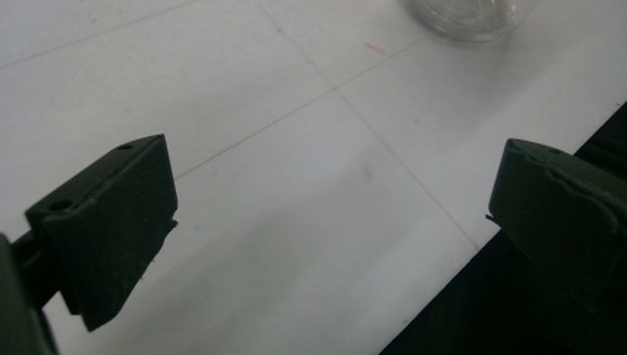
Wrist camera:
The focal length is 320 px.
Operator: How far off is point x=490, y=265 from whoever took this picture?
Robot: 5.8 inches
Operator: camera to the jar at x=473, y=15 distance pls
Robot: 8.6 inches
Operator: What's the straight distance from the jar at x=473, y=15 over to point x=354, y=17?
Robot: 3.4 inches
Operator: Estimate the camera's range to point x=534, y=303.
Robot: 5.6 inches
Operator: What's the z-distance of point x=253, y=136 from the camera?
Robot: 6.0 inches
